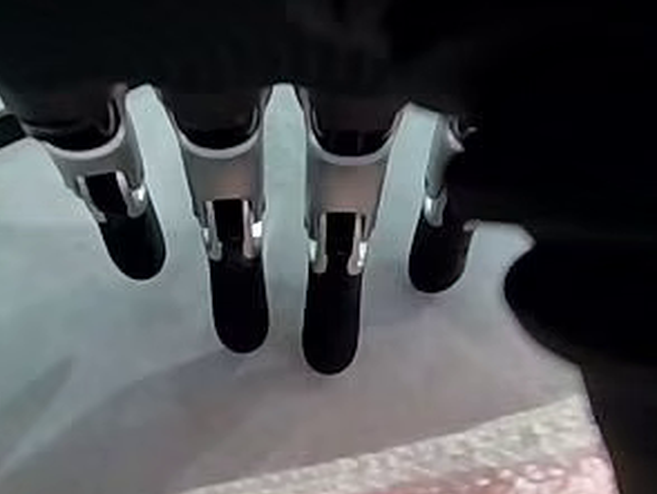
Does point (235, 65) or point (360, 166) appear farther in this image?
point (360, 166)

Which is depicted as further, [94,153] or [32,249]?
[32,249]

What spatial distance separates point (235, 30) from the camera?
7.5cm

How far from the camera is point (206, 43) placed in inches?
3.05

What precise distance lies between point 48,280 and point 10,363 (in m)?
0.025

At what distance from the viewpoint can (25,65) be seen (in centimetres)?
8.5

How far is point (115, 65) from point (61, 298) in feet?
0.381

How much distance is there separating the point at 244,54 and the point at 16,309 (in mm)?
134

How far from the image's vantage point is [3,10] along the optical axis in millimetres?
78

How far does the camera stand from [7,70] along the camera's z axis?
0.087 meters

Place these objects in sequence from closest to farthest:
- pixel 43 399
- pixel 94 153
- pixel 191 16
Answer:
1. pixel 191 16
2. pixel 94 153
3. pixel 43 399

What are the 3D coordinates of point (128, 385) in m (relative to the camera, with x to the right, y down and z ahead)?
(-0.054, 0.037, 0.183)

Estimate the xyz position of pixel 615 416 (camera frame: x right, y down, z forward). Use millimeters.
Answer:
(28, 16, 67)

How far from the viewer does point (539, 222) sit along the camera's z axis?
0.064 metres

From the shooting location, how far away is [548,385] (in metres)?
0.179

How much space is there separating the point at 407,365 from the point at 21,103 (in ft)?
0.378

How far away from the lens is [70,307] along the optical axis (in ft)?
0.603

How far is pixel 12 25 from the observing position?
0.261 ft

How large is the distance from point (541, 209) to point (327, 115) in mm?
67

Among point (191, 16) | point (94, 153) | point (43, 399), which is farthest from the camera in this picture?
point (43, 399)

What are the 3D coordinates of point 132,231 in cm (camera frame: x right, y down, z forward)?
(-4.2, -0.3, 15.1)

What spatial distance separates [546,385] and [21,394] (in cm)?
13.9
